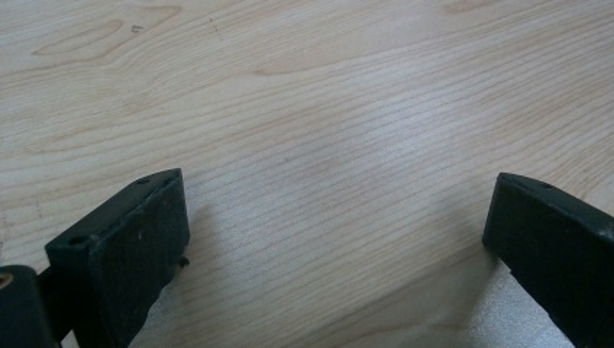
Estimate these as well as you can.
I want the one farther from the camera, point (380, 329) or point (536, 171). Point (536, 171)
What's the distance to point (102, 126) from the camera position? 11.0 centimeters
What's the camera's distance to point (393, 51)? 12.9 centimeters
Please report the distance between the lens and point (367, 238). 9.8 centimeters
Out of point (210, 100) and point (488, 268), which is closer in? Point (488, 268)
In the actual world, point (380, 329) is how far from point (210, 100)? 9.5 centimeters
